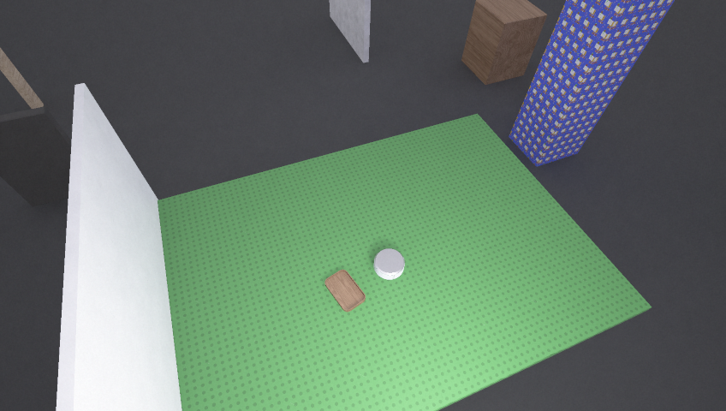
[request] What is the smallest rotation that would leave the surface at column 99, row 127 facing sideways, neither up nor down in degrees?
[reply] 0 deg
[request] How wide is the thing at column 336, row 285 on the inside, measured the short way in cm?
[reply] 6.6cm
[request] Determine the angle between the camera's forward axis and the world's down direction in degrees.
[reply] 38 deg
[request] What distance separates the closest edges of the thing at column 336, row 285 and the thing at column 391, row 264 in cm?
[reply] 6.4cm
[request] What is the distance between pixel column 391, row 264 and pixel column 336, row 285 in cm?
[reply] 16.0cm
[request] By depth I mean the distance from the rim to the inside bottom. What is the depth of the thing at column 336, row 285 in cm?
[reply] 0.8cm
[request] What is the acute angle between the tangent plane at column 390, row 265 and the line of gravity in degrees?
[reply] 90 deg
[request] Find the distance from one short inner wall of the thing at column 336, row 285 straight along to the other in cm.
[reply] 10.6cm
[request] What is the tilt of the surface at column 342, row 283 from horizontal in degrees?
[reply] 0 deg
